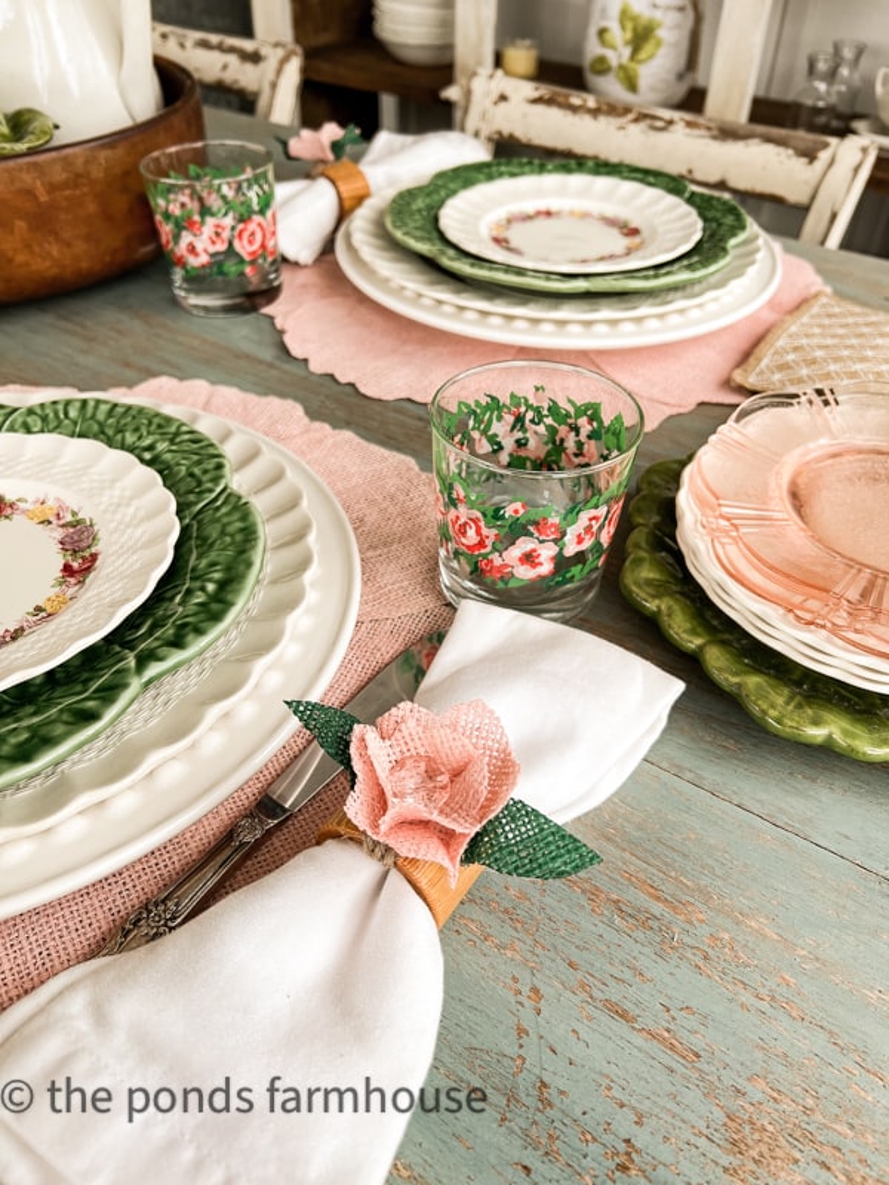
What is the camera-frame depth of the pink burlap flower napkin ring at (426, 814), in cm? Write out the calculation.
Edges: (293, 703), (596, 863)
Physical span across the view ≈ 12.1 cm
Span in pixels = √((596 − 293)² + (863 − 703)²) = 343 px
Focal length ≈ 940 px
Distance from the camera = focal length × physical span / span in pixels = 940 × 12.1 / 343 = 33.2 cm
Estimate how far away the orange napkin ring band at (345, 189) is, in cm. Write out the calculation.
Edges: (327, 163), (350, 215)
Physical span across the view ≈ 5.1 cm
Span in pixels = √((350 − 327)² + (215 − 163)²) = 57 px
Distance from the camera = focal length × physical span / span in pixels = 940 × 5.1 / 57 = 84.1 cm
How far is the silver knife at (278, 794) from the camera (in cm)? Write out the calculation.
Edges: (124, 952), (443, 636)
Physical span across the view ≈ 18.7 cm
Span in pixels = √((443 − 124)² + (952 − 636)²) = 449 px
Distance from the camera = focal length × physical span / span in pixels = 940 × 18.7 / 449 = 39.1 cm
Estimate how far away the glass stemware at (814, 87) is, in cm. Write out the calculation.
Edges: (817, 50), (815, 131)
Physical span across the view ≈ 15.1 cm
Span in pixels = √((817 − 815)² + (131 − 50)²) = 81 px
Distance from the camera = focal length × physical span / span in pixels = 940 × 15.1 / 81 = 175.2 cm
